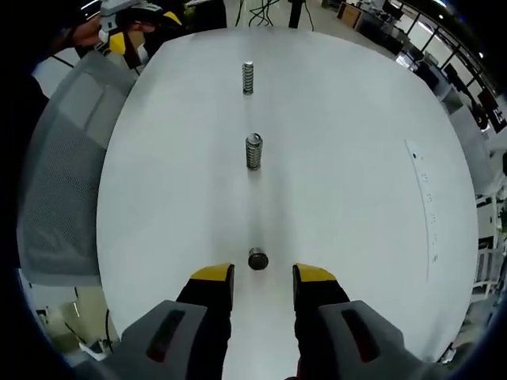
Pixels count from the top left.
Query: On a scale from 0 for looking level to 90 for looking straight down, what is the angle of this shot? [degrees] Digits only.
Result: 74
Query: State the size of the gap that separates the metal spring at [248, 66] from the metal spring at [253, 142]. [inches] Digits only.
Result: 5
